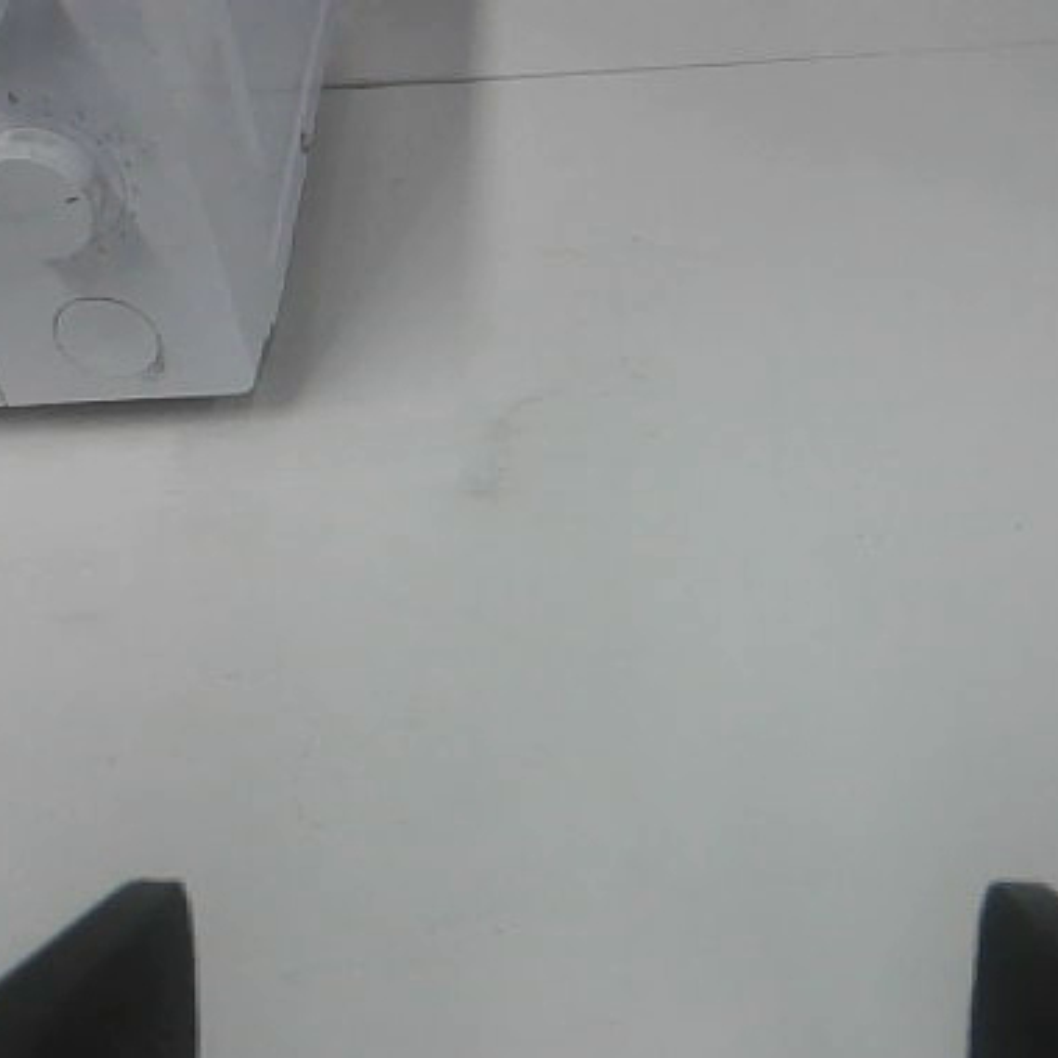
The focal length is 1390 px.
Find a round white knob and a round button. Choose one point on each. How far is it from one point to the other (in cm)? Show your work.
Round white knob: at (40, 187), depth ≈ 43.1 cm
Round button: at (107, 335), depth ≈ 49.5 cm
Offset in the image plane ≈ 3.2 cm
Depth offset = 49.5 - 43.1 = 6.4 cm
Distance = √(offset in the image plane² + depth offset²) = √(3.2² + 6.4²) = 7.2 cm
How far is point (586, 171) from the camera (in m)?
0.637
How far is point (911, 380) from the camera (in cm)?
53.3
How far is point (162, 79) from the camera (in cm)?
42.4
